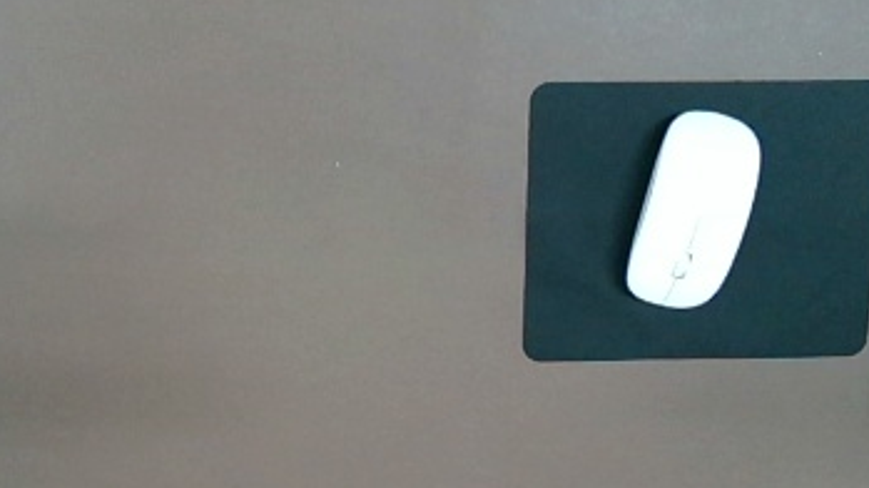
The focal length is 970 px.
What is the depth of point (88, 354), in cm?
56.9
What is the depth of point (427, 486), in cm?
59.0
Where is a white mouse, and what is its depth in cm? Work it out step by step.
Pixel: (710, 158)
Edge pixels: (668, 308), (724, 114)
Apparent span = sqrt((724 - 668)**2 + (308 - 114)**2) = 202 px
Physical span ~ 11.3 cm
Distance from the camera = focal length * physical span / apparent span = 970 * 11.3 / 202 = 54.3 cm
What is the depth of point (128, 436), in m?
0.580
